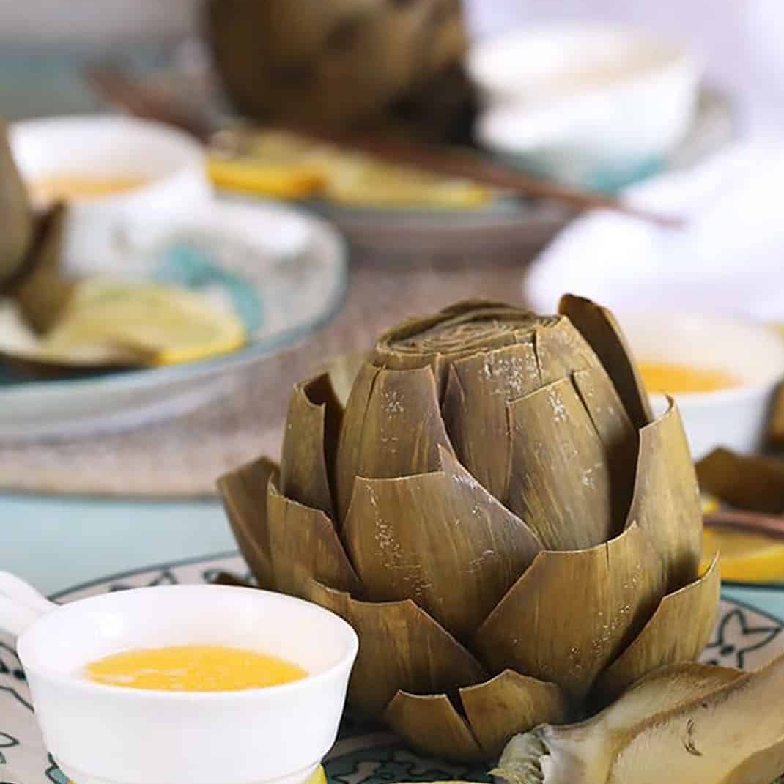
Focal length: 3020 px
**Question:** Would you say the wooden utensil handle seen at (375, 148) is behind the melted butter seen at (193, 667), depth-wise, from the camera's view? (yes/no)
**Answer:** Yes

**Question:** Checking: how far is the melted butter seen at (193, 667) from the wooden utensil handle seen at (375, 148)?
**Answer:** I get 492 millimeters.

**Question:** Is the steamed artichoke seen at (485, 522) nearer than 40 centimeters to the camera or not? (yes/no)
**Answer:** No

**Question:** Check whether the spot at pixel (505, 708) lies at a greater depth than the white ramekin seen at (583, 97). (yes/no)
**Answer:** No

